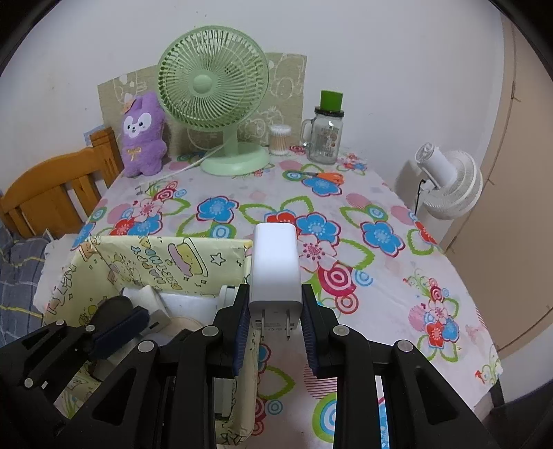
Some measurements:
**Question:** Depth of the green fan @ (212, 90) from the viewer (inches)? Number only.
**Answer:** 11.2

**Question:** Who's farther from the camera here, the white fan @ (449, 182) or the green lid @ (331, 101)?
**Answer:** white fan

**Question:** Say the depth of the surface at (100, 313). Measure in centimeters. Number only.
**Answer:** 16.3

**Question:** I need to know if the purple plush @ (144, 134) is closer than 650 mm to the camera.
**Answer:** Yes

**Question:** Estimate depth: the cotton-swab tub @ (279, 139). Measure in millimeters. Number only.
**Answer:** 509

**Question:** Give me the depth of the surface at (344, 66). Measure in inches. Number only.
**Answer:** 17.2

